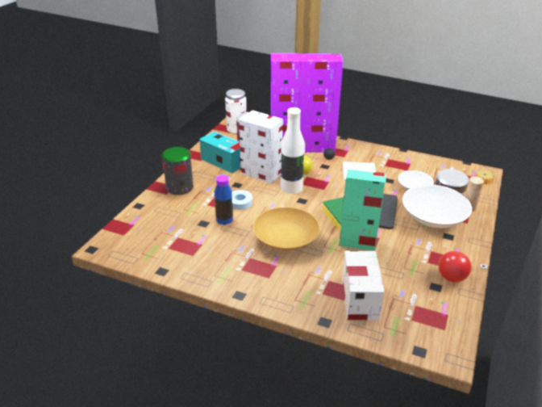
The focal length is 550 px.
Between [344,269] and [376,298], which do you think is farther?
[344,269]

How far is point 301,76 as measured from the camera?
1512mm

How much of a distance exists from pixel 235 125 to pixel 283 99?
232 millimetres

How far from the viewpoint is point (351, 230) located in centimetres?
125.7

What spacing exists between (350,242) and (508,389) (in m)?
0.640

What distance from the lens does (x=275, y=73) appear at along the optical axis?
1506 mm

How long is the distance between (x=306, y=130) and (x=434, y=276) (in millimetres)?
609

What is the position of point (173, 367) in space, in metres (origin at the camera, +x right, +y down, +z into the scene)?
(-0.350, 0.582, 1.952)

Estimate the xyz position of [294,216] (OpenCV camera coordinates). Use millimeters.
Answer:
(59, 31, 1355)

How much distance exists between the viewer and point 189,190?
146.7cm

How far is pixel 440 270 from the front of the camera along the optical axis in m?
1.178

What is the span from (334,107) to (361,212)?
455 millimetres

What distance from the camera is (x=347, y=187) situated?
1.193 metres

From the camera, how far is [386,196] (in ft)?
4.747

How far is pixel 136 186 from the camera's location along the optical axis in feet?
9.511

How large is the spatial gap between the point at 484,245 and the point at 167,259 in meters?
0.748

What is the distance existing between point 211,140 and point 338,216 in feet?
1.503

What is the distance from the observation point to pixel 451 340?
1058 millimetres

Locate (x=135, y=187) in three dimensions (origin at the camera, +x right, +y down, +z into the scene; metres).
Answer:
(-0.718, -0.083, 2.893)
